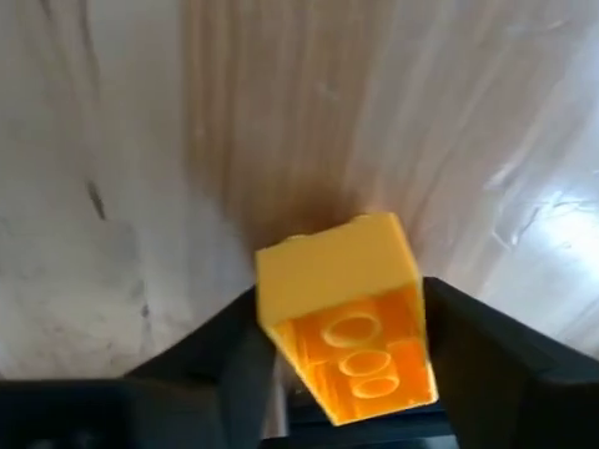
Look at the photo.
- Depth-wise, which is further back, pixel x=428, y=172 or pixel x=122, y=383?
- Pixel x=428, y=172 lies farther out.
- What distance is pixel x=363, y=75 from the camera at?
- About 6.9 cm.
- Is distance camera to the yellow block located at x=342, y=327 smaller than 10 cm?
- Yes.
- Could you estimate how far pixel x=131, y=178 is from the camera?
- Pixel x=131, y=178 sits about 7.7 cm away.
